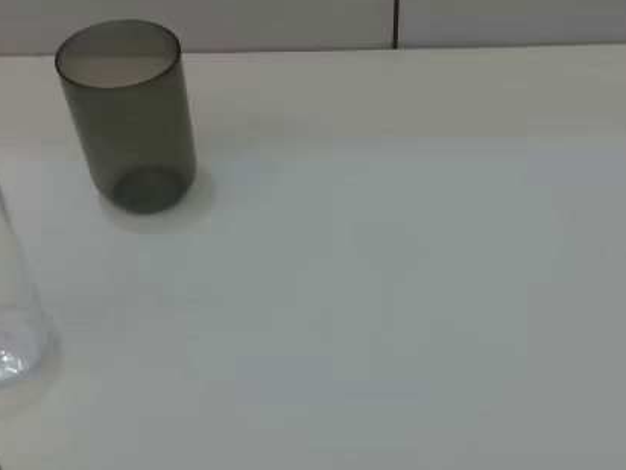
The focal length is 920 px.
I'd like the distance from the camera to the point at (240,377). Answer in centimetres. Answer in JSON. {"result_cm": 45.2}
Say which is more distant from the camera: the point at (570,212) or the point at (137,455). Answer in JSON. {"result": "point at (570,212)"}
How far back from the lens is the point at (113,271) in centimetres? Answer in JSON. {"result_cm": 50.6}
